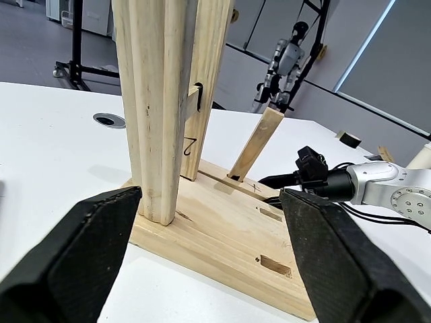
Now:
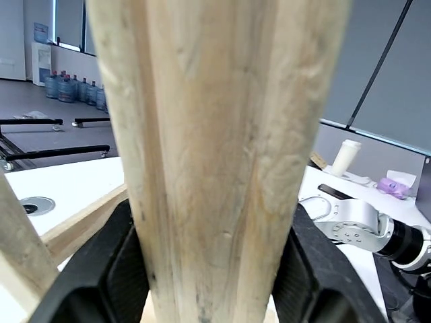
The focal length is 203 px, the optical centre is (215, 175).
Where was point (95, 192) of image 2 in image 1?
hidden
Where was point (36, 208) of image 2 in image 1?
[113, 122]
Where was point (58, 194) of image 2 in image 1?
hidden
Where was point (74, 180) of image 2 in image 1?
hidden
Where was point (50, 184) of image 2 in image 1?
hidden
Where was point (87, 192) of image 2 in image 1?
hidden
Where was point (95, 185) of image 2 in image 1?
hidden
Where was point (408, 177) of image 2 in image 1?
out of view
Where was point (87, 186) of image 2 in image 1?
hidden
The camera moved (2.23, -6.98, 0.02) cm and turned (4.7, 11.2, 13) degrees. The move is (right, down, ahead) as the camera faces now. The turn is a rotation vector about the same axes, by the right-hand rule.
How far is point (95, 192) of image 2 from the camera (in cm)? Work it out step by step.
Match in image 1: hidden, so can't triangulate
Estimated depth ~ 41.7 cm
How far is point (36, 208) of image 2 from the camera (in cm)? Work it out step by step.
Match in image 1: (113, 122)
Lens distortion: small
Without the rotation = (113, 122) rotated by (-4.7, -11.2, -13) degrees = (50, 165)
Disparity in y = 165 - 208 = -43 px
Pixels from centre = 165 - 175 = -10 px
Depth = (focal length * move down - pixels from centre * move ahead) / disparity = (203 * (-6.98) - (-10) * 0.02) / (-43) = (-1416.94 - (-0.2)) / (-43) = -1416.74 / (-43) = 32.9 cm
